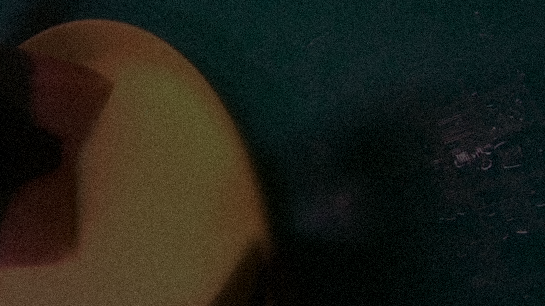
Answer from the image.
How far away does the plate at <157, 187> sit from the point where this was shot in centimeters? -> 11.4 centimeters.
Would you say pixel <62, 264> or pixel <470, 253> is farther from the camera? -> Pixel <62, 264>.
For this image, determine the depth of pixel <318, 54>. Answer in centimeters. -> 10.1 centimeters.
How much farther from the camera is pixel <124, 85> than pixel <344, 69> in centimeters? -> 2.6 centimeters.
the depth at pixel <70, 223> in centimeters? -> 12.7 centimeters.
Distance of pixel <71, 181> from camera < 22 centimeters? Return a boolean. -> True
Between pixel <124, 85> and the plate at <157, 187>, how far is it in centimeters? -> 4.9 centimeters.
